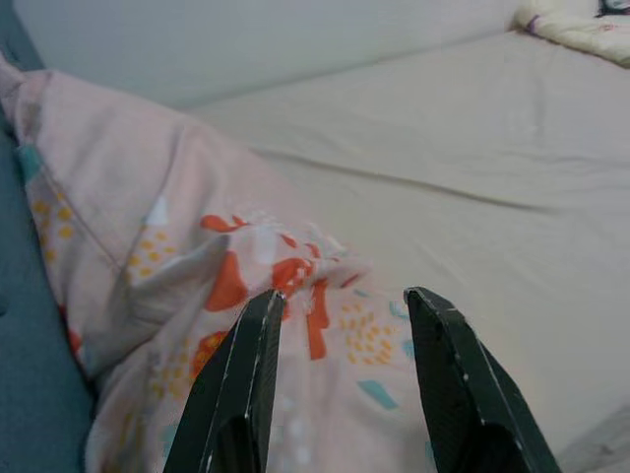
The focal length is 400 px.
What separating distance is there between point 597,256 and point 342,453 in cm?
51.3

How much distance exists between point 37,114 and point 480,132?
0.734 metres

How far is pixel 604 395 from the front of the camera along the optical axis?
0.433 metres

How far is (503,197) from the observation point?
649 mm

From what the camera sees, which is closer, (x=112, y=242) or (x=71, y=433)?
(x=71, y=433)

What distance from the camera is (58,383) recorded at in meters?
0.256

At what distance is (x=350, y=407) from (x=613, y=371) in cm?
36.8

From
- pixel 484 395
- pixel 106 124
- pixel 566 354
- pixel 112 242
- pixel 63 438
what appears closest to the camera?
pixel 484 395

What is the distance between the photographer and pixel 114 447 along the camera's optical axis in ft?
0.743

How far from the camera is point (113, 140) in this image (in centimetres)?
36.4

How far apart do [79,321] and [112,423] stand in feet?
0.312

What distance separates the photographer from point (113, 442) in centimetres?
22.8

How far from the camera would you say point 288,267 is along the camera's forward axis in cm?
24.9

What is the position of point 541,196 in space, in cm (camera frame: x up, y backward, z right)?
(6.7, -65.2, 36.6)

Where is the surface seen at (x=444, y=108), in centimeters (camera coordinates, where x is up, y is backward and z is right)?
(27.6, -86.3, 27.4)

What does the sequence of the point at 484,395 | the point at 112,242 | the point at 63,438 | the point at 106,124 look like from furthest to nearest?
the point at 106,124 → the point at 112,242 → the point at 63,438 → the point at 484,395

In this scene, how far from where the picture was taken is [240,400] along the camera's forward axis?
0.071 m

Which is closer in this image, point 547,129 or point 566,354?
point 566,354

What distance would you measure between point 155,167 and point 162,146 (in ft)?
0.121

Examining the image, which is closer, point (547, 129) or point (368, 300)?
point (368, 300)

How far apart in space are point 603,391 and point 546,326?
0.277 ft

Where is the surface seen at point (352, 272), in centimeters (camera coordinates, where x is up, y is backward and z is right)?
(-2.9, -33.3, 2.9)

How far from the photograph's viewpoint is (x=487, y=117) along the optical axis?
2.755 feet
